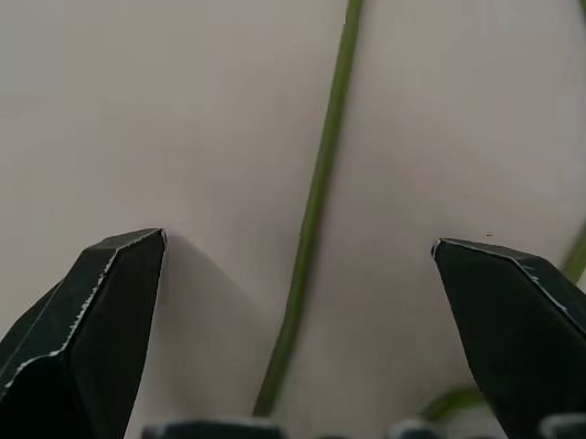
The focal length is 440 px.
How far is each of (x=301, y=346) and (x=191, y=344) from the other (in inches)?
1.03

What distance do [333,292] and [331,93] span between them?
52 mm

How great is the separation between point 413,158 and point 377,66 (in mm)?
27

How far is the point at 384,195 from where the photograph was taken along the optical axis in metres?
0.111

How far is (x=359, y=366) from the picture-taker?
10.3 cm

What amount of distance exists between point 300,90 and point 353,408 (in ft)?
0.263

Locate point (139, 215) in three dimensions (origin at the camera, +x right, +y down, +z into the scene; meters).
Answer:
(-0.038, -0.001, 0.107)

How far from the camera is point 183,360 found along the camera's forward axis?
101 millimetres

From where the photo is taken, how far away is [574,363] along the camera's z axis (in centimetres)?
6.3

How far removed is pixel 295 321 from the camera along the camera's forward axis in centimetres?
10.4

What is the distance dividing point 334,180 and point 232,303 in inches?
1.58

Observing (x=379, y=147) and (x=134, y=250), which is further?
(x=379, y=147)

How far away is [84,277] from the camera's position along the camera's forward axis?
66mm

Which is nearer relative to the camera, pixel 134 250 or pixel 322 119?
pixel 134 250

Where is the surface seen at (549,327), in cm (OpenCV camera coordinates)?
(3.8, 1.6, 6.7)

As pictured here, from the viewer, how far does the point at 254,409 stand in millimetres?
100

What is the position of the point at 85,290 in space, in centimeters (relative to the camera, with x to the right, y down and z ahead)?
(-3.1, 1.1, 6.4)

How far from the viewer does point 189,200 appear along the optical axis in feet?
0.356

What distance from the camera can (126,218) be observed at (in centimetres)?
10.7

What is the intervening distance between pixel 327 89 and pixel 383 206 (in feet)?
0.114
